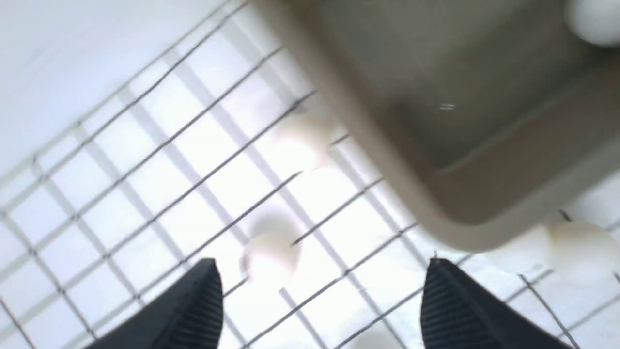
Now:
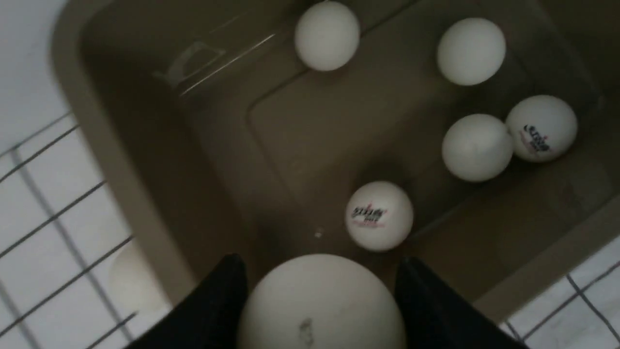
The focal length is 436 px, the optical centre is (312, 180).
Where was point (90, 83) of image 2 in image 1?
out of view
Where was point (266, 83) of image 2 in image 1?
out of view
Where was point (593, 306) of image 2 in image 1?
out of view
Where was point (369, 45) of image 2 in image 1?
out of view
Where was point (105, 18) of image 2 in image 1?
out of view
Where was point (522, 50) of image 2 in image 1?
out of view
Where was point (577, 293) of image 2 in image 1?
out of view
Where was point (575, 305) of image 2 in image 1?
out of view
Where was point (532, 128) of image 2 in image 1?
out of view
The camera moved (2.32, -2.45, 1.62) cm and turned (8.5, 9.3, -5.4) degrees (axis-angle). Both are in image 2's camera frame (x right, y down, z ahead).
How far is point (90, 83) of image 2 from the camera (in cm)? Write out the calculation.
In image 1: out of view, so can't triangulate
Depth by eye ~ 22.5 cm
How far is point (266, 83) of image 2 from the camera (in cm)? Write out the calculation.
In image 1: out of view, so can't triangulate
Depth by eye ~ 29.9 cm
